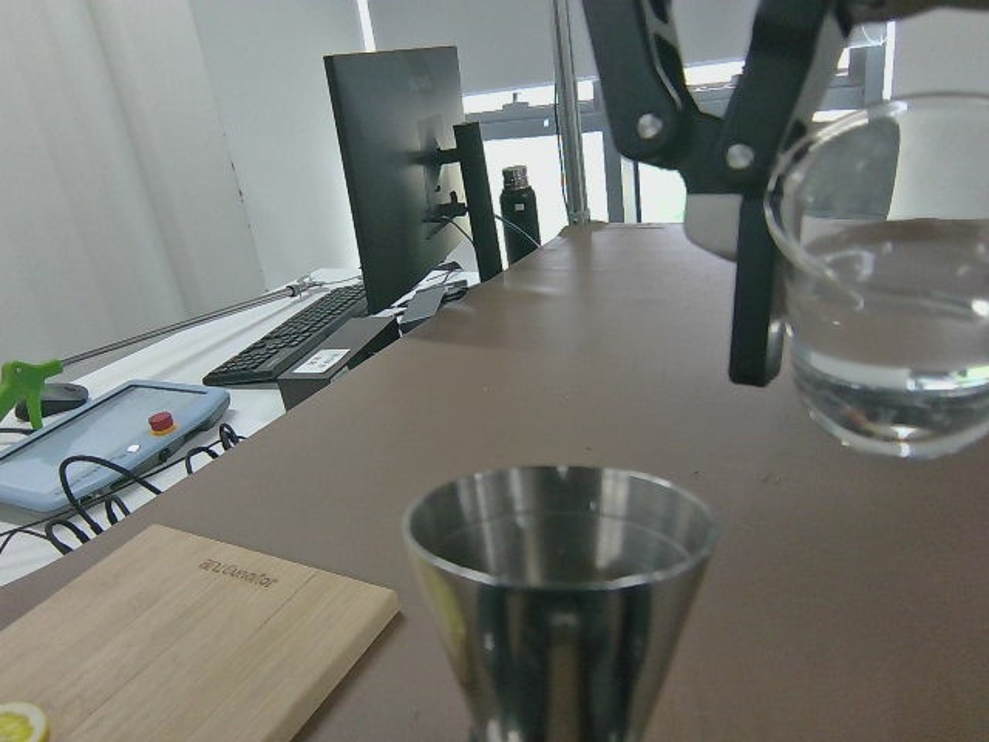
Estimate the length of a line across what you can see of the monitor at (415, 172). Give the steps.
Actual size ~ 30.8 cm
Edges: (394, 52), (432, 266)
Apparent size = sqrt((432 - 394)**2 + (266 - 52)**2) = 217 px
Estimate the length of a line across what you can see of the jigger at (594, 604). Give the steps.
Actual size ~ 9.2 cm
Edges: (428, 604), (689, 604)
Apparent size = 689 - 428 = 261 px
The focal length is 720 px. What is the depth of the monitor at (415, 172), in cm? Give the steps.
Distance = focal length * actual size / apparent size = 720 * 30.8 / 217 = 102.2 cm
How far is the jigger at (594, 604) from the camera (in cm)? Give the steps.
Distance = focal length * actual size / apparent size = 720 * 9.2 / 261 = 25.4 cm
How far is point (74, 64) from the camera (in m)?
2.198
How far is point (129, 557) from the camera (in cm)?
53.4
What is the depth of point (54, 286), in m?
2.453
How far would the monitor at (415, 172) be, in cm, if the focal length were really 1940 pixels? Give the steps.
Distance = focal length * actual size / apparent size = 1940 * 30.8 / 217 = 275.4 cm
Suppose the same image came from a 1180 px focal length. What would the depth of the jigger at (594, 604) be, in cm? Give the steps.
Distance = focal length * actual size / apparent size = 1180 * 9.2 / 261 = 41.6 cm
